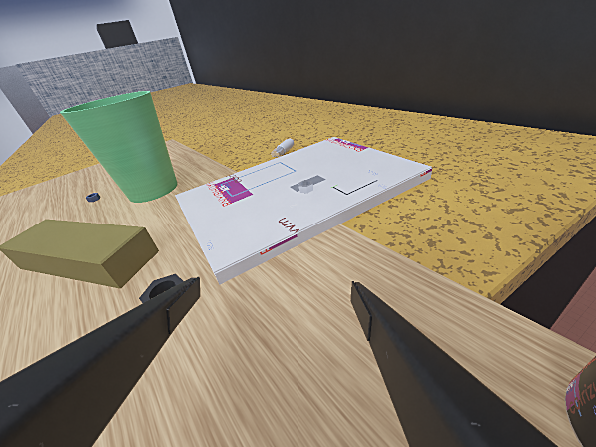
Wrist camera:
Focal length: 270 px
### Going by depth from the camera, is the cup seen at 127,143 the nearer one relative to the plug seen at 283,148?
Yep

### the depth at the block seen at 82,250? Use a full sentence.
The block seen at 82,250 lies at roughly 19.0 cm from the camera.

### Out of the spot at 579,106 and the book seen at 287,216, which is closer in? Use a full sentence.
Between the spot at 579,106 and the book seen at 287,216, the one more in the foreground is the book seen at 287,216.

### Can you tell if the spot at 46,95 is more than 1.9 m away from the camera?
Nope

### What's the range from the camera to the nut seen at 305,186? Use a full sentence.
From the lens, the nut seen at 305,186 is about 24.3 cm away.

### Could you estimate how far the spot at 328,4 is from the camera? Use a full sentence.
The distance from the camera to the spot at 328,4 is 53.2 cm.

